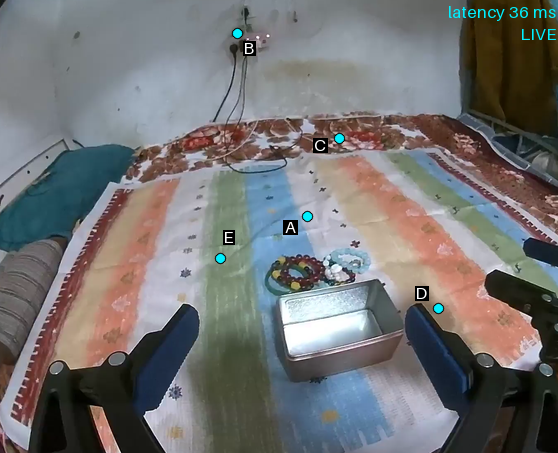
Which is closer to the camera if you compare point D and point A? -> Point D is closer.
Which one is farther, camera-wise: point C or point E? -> The farther one is point C.
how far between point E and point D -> Straight line: 40.0 centimetres.
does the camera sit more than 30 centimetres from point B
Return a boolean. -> True
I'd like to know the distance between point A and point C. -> Best guess: 54.2 centimetres.
